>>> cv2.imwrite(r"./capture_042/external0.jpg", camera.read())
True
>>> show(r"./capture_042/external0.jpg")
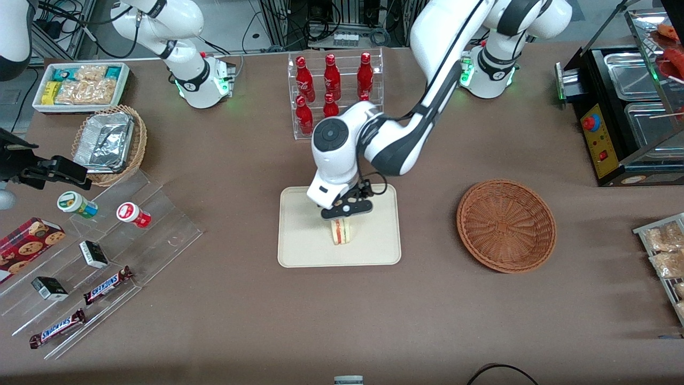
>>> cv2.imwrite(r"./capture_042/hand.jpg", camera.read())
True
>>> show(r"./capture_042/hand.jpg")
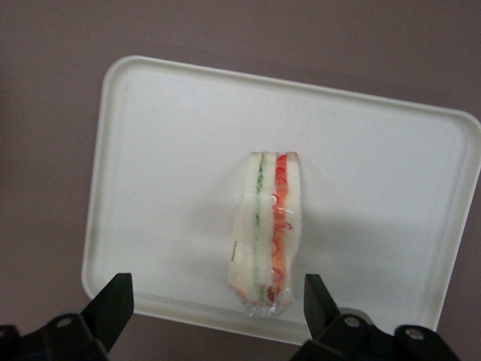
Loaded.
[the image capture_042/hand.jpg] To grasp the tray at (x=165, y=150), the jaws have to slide left.
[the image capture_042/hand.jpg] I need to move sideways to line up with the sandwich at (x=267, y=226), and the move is 3.3cm right.
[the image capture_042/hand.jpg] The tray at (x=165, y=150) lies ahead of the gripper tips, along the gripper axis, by 15.4cm.
